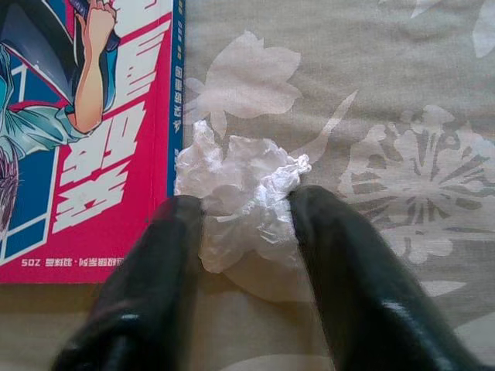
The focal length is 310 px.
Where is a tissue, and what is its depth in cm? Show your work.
Pixel: (243, 187)
Opposite edges: (233, 264), (246, 138)
Apparent size = √((246 − 233)² + (264 − 138)²) = 127 px
Real size ≈ 4.5 cm
Depth = focal length × real size ÷ apparent size = 310 × 4.5 ÷ 127 = 11.0 cm
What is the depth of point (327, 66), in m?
0.119
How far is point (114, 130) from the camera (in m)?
0.118
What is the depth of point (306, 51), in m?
0.122
